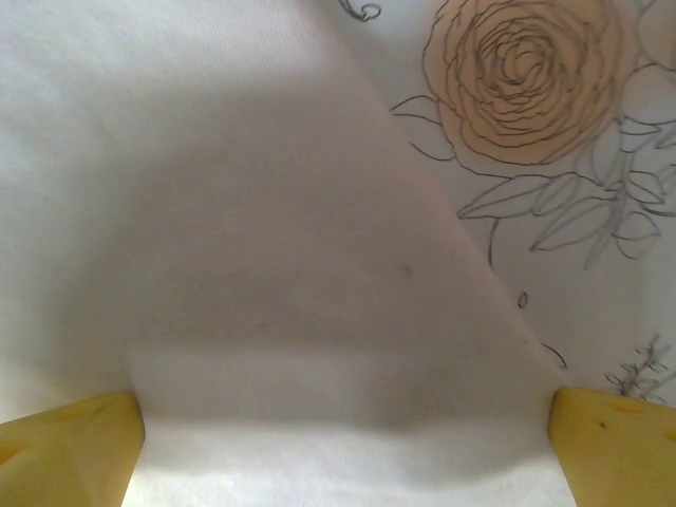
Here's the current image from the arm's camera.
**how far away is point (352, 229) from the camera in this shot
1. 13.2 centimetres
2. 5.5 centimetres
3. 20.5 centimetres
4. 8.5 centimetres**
4

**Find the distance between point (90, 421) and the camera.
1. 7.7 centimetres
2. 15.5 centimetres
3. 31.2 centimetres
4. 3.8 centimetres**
1

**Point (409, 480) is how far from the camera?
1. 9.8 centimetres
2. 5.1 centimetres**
1

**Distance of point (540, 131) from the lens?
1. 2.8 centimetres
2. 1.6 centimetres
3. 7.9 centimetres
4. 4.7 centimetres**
3

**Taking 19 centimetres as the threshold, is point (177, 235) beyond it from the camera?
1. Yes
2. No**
2

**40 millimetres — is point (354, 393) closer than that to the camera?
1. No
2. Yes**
1

